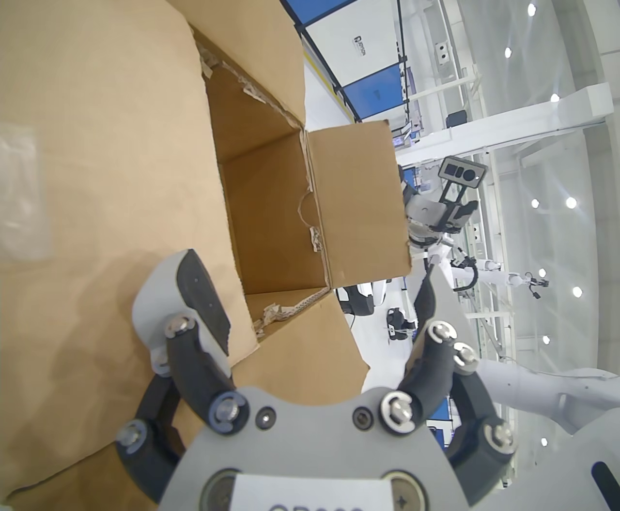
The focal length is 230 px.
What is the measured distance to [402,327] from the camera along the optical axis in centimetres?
419.3

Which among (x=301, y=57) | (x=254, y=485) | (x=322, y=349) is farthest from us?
(x=301, y=57)

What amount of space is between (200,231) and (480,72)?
6.482 m

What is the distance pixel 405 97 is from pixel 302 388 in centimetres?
457.2

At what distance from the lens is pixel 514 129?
3573 millimetres

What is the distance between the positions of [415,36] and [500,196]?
366.4cm

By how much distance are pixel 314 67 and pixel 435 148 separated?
2.719 m

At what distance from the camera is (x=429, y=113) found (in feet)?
15.989

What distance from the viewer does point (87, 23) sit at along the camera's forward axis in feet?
0.305

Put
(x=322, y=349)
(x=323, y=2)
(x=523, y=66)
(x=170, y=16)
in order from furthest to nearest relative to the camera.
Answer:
(x=523, y=66) → (x=323, y=2) → (x=322, y=349) → (x=170, y=16)

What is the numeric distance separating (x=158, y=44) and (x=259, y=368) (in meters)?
0.214

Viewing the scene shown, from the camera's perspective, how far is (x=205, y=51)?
0.573 feet

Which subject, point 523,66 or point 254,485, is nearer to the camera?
point 254,485

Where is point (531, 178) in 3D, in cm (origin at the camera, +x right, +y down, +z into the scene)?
(452.5, -161.4, 457.5)

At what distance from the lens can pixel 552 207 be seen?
4.340 metres

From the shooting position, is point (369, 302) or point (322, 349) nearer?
point (322, 349)

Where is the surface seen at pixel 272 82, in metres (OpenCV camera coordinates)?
(-0.047, -0.189, 0.245)

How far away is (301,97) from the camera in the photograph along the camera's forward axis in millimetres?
305

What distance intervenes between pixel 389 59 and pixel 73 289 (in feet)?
12.855

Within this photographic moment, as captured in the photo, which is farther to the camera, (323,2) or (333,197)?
(323,2)

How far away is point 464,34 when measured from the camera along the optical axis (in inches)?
164.64

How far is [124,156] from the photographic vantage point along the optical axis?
107 mm

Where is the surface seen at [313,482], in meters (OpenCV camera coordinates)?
(0.000, 0.049, 0.047)
